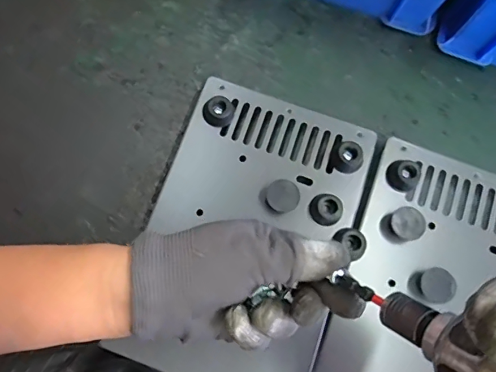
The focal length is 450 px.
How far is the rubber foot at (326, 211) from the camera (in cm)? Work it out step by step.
Edges: (308, 209), (343, 209)
True size ~ 2.6 cm
Apparent size = 343 - 308 = 35 px
Depth = focal length * true size / apparent size = 450 * 2.6 / 35 = 33.4 cm
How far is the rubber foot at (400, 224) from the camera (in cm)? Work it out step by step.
Edges: (379, 224), (426, 224)
True size ~ 3.5 cm
Apparent size = 426 - 379 = 47 px
Depth = focal length * true size / apparent size = 450 * 3.5 / 47 = 33.5 cm
